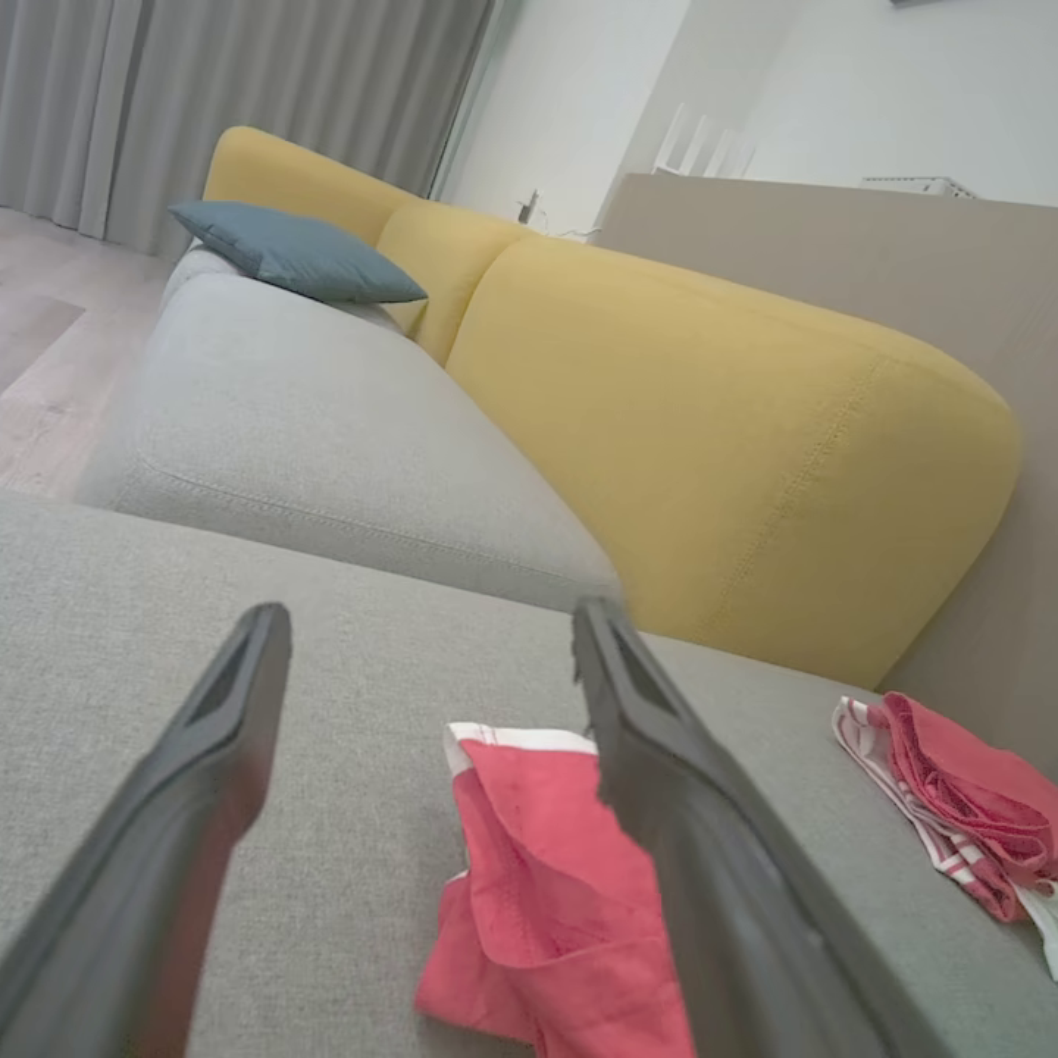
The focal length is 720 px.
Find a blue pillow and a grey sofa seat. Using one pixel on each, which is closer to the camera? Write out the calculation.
Blue pillow: pixel (291, 252), depth: about 159.3 cm
Grey sofa seat: pixel (299, 438), depth: about 70.8 cm
Comparison: 70.8 < 159.3
Answer: grey sofa seat
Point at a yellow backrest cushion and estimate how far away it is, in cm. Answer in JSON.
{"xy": [775, 453], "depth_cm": 70.8}
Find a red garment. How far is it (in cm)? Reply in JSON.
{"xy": [964, 776], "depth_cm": 43.0}
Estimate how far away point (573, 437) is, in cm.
105.2
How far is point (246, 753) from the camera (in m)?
0.083
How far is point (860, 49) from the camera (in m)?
1.505
